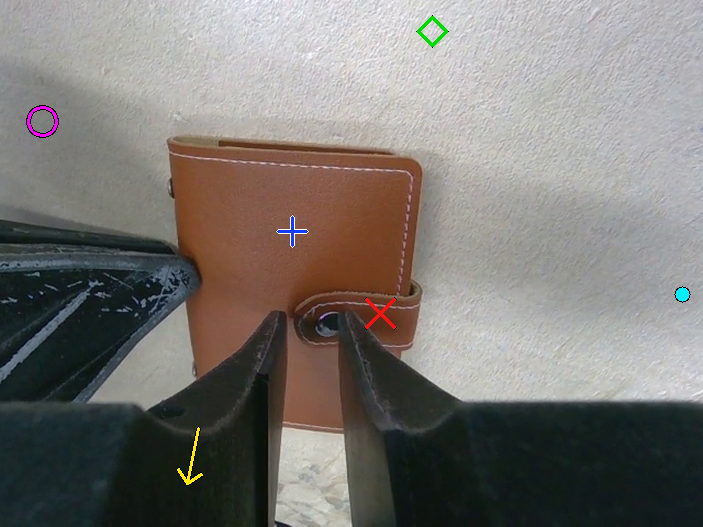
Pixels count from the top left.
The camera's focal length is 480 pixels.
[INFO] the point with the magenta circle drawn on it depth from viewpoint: 15.5 centimetres
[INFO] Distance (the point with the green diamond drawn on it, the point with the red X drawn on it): 8.3 centimetres
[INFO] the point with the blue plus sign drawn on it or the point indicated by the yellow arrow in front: The point indicated by the yellow arrow
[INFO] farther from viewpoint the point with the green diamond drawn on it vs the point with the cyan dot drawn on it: The point with the cyan dot drawn on it
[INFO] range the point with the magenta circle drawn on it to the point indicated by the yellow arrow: 15.6 centimetres
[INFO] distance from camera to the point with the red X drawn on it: 15.5 centimetres
